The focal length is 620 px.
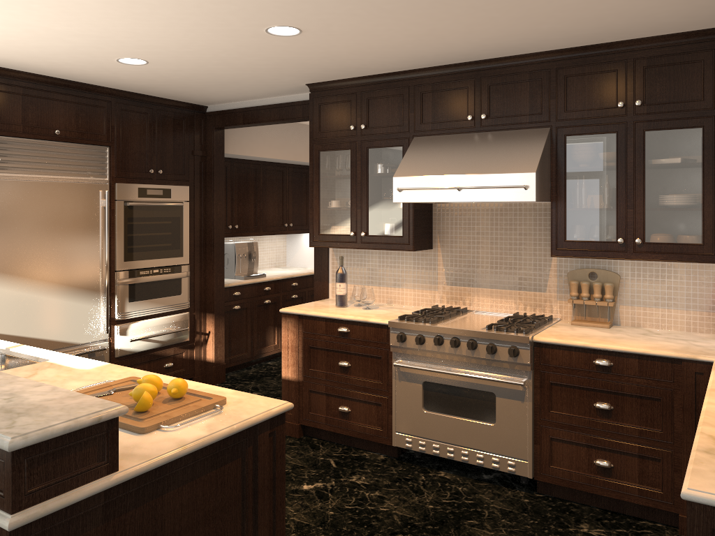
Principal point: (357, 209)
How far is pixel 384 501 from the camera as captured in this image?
3.43 m

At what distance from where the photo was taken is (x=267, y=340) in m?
6.47

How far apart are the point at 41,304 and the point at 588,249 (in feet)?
12.3

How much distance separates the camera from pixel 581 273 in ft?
12.7

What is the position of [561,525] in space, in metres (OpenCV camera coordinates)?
(1.05, 1.63, 3.18)

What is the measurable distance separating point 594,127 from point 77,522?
3.19m

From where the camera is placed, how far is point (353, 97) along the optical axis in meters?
4.52

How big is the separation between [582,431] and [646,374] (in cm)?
48

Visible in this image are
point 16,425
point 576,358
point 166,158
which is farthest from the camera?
point 166,158

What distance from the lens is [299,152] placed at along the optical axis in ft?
22.6

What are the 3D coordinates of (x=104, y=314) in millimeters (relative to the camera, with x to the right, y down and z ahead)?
(-1992, 824, 4852)

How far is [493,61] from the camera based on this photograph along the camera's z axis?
12.9 ft

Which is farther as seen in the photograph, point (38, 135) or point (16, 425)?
point (38, 135)

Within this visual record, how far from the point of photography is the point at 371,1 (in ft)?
9.39

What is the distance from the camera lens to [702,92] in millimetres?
3314

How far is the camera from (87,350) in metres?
4.73

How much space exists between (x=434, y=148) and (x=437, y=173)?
0.28m

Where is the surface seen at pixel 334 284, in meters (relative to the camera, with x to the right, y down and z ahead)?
(-0.19, 0.60, 4.98)

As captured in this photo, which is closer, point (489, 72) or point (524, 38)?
point (524, 38)

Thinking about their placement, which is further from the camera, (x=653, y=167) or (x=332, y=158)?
(x=332, y=158)

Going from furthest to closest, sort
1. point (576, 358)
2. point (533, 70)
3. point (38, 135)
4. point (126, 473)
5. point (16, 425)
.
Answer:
1. point (38, 135)
2. point (533, 70)
3. point (576, 358)
4. point (126, 473)
5. point (16, 425)

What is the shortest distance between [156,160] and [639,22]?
3.84 meters

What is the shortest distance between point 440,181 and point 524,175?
0.52 metres
